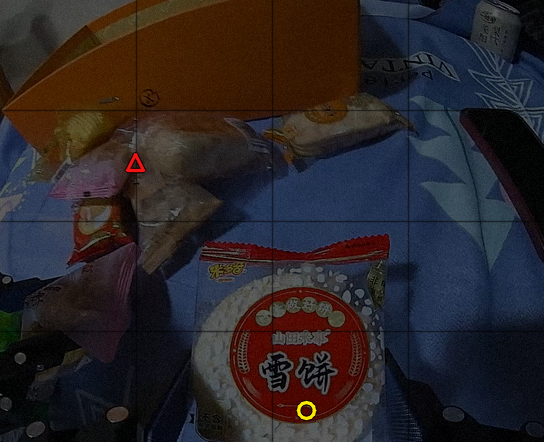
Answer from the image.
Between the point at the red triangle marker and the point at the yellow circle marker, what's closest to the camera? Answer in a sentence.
Between the point at the red triangle marker and the point at the yellow circle marker, the one closer to the camera is the point at the yellow circle marker.

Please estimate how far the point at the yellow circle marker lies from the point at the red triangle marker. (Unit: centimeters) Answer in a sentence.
From the point at the yellow circle marker to the point at the red triangle marker it is 18.4 centimeters.

